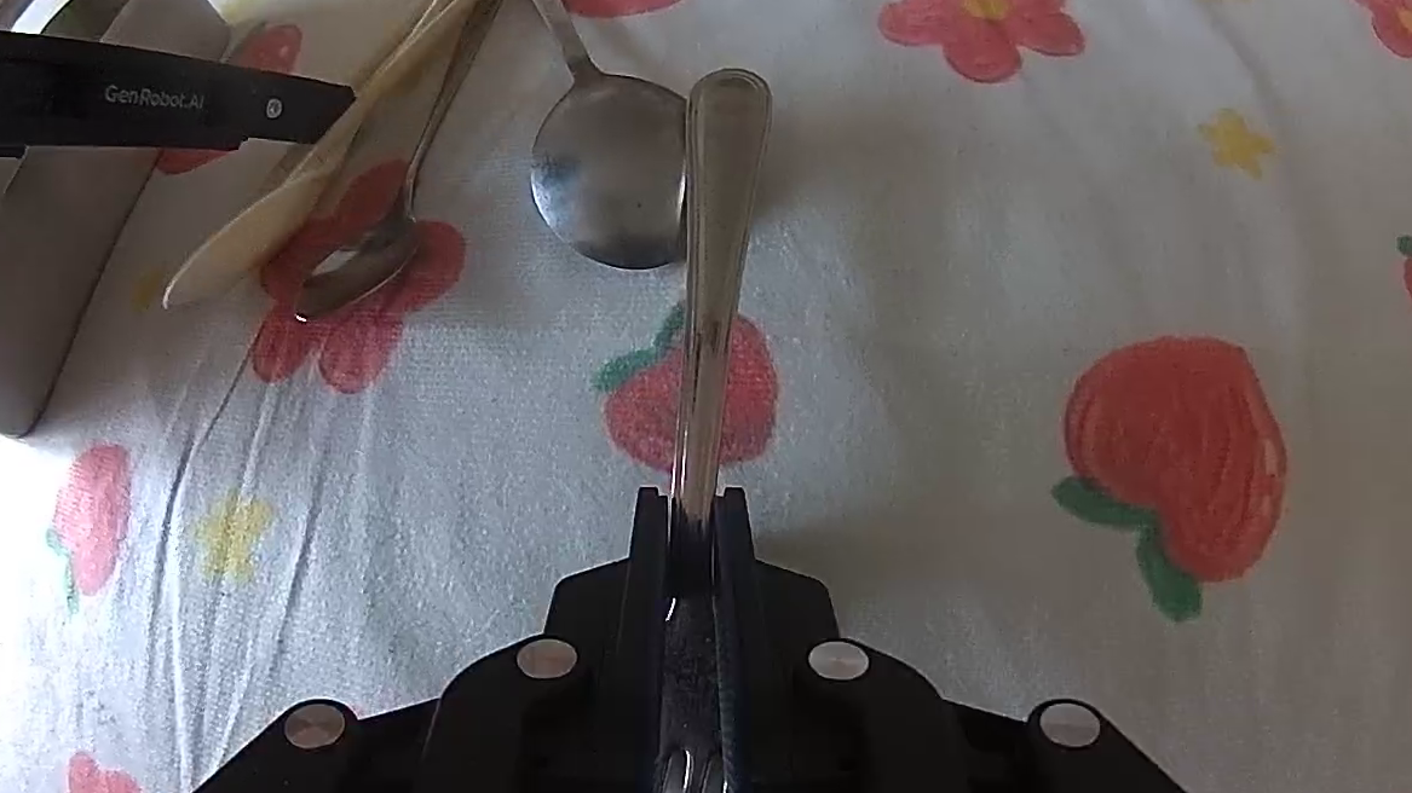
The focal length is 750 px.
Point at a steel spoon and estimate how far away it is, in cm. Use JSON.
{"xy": [607, 175], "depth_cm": 15.6}
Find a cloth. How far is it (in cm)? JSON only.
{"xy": [997, 267], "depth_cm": 14.2}
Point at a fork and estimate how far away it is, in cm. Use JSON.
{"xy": [713, 290], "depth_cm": 14.8}
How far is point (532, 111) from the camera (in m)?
0.192
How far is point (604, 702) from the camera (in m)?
0.076
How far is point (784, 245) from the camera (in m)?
0.155
